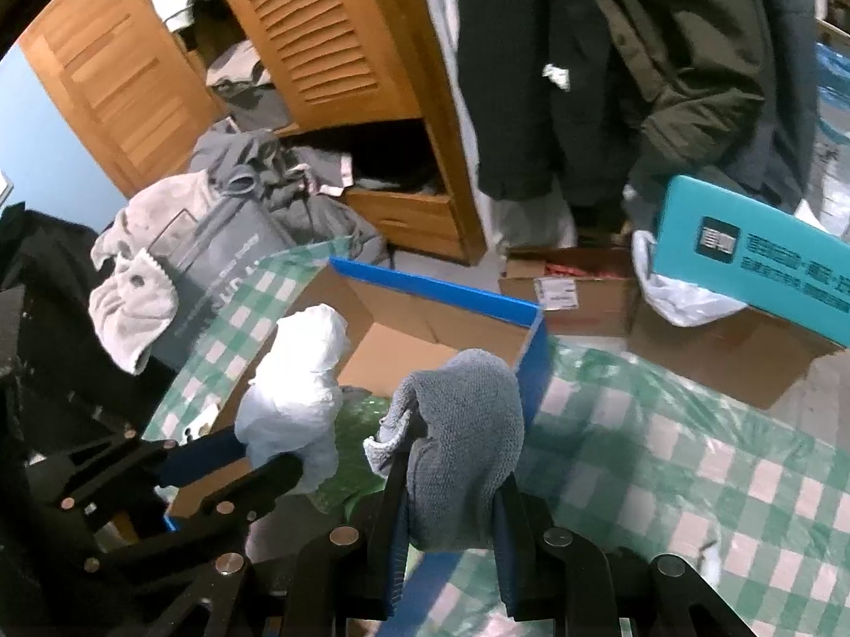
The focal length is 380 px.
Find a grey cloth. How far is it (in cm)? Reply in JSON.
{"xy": [467, 402], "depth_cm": 10.4}
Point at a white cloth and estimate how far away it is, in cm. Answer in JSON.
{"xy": [134, 305], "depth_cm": 42.7}
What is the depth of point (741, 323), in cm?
40.7
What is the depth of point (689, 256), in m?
0.382
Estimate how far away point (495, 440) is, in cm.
10.3
